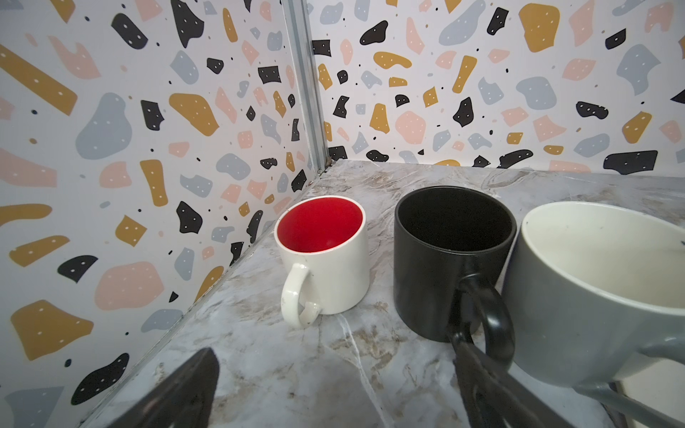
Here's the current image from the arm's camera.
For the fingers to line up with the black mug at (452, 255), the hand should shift 69 millimeters right.
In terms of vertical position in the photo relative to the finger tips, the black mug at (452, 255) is further up.
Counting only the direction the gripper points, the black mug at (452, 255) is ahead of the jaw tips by 59 millimeters.
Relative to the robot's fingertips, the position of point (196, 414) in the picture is lower.
